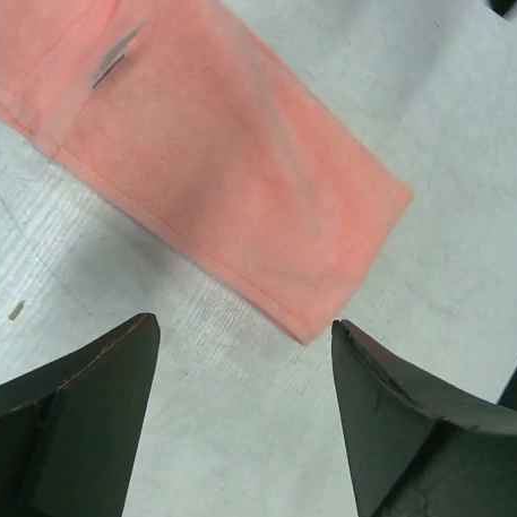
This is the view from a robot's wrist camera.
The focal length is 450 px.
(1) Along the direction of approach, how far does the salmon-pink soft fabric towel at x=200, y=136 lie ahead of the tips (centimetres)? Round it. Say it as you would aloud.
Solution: Fifteen centimetres.
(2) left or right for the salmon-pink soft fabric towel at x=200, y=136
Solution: Left.
